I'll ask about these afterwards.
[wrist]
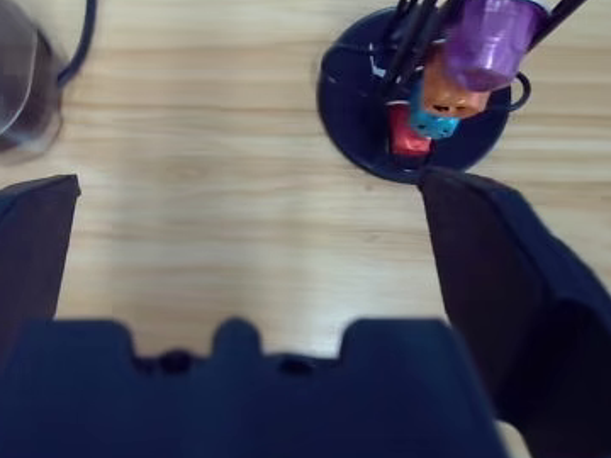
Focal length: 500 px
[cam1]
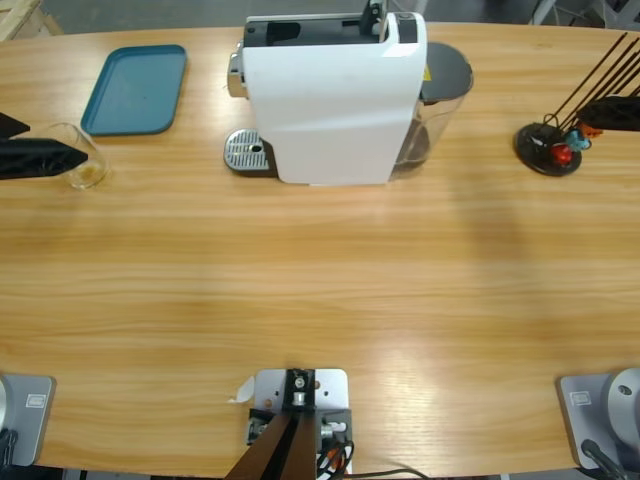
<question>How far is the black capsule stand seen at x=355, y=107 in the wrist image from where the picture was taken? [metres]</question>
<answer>~0.306 meters</answer>
